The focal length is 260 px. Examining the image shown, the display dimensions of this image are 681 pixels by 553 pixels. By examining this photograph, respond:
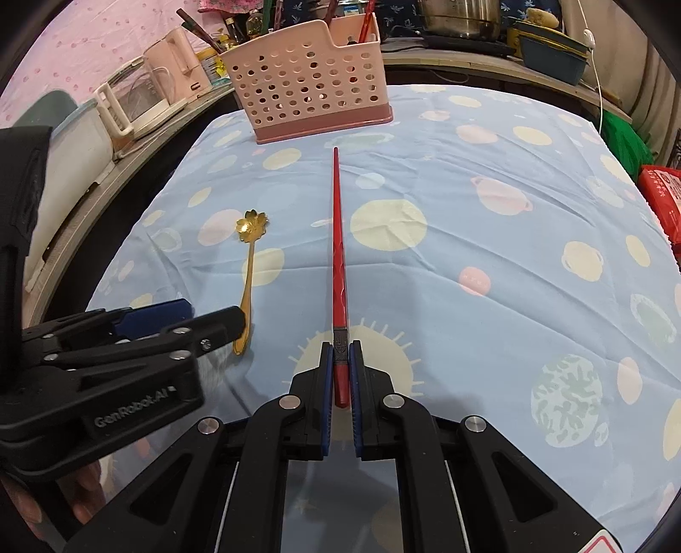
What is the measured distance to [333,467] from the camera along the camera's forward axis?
10.1 cm

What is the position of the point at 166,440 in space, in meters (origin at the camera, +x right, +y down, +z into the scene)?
(-0.114, 0.100, 0.120)

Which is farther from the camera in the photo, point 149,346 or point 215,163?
point 215,163

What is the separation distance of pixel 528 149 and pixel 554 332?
203mm

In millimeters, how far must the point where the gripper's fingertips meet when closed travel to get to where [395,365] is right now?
25

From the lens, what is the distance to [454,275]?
142mm

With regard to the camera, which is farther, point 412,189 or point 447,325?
point 412,189

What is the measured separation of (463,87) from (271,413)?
0.504 m

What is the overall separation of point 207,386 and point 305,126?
0.298 metres

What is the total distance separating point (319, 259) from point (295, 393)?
100 mm

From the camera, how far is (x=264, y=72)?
0.218m

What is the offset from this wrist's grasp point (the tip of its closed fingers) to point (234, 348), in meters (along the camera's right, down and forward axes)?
(-0.065, 0.000, 0.014)

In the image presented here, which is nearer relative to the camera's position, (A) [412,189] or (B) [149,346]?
(B) [149,346]

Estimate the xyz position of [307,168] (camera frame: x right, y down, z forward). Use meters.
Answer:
(-0.034, -0.114, 0.237)

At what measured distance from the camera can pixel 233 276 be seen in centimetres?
18.0

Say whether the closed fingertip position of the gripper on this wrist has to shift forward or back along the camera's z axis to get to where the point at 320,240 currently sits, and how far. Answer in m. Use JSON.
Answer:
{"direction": "forward", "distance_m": 0.050}

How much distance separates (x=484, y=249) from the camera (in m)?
0.147

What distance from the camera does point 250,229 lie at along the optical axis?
0.629 ft

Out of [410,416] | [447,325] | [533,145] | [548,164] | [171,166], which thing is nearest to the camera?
[410,416]

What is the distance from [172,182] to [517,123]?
49.4cm

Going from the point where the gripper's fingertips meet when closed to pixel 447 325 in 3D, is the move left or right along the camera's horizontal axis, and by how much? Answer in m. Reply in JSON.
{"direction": "right", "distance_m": 0.053}

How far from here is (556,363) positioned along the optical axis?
100mm

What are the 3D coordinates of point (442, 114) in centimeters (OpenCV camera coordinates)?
(12.3, -21.2, 25.8)

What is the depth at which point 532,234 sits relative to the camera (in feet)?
0.474

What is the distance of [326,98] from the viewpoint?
0.810 ft

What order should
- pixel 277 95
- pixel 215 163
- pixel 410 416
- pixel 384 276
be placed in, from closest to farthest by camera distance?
pixel 410 416, pixel 384 276, pixel 277 95, pixel 215 163

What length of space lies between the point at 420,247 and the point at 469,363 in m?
0.077
